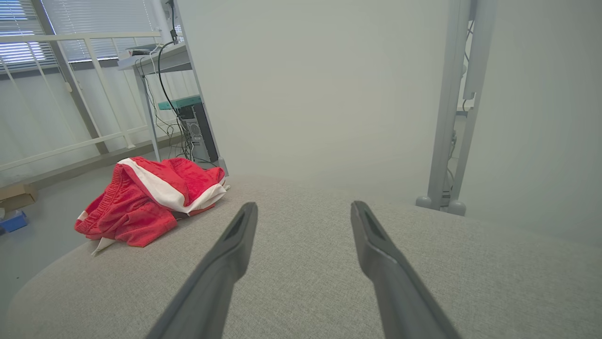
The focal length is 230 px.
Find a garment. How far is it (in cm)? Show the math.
Location: (146, 202)
Edges: (125, 158), (167, 231)
Size in the image = √((167 - 125)² + (231 - 158)²) = 84 px
Actual size ≈ 13.6 cm
Depth = focal length × actual size / size in the image = 230 × 13.6 / 84 = 37.2 cm
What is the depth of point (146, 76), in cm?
140.0
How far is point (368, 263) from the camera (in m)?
0.085
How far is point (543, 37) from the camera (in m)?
0.384
